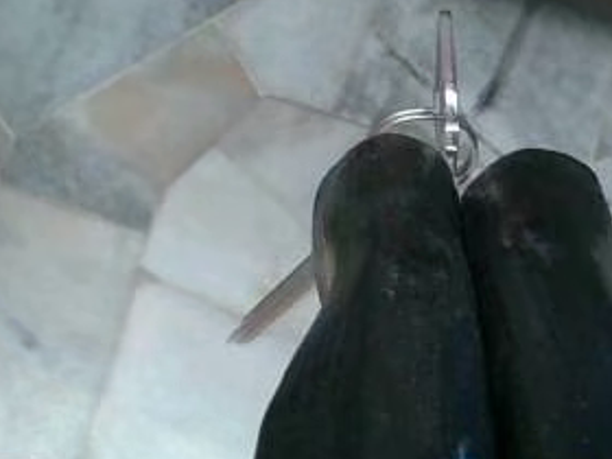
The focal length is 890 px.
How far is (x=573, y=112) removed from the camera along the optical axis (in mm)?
974

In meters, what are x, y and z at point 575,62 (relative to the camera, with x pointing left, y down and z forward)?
(-0.317, -0.195, 0.994)

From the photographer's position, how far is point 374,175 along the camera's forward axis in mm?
88

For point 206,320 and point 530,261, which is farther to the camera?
point 206,320

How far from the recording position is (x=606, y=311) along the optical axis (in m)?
0.07

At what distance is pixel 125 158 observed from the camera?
3.134ft

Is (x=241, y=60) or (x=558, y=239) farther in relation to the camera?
(x=241, y=60)

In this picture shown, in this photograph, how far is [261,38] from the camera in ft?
3.29

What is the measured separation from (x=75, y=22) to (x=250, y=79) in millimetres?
210

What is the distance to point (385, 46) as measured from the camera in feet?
3.28

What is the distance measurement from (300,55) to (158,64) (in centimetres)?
15.9

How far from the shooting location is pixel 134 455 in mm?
861

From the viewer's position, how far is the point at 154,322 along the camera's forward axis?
90.1cm

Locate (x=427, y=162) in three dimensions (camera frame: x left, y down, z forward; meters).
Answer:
(-0.013, -0.007, 0.093)

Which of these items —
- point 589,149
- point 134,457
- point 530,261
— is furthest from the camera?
point 589,149

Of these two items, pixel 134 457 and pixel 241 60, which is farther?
pixel 241 60

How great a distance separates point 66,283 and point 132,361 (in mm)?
106

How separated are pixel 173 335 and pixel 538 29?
1.776ft

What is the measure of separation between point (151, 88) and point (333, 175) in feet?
3.00

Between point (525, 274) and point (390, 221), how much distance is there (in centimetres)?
1.3

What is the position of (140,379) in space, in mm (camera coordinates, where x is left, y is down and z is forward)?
(158, 145, 884)

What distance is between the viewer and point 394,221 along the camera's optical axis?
7.9 cm

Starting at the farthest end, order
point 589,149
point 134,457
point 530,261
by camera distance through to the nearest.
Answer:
point 589,149
point 134,457
point 530,261
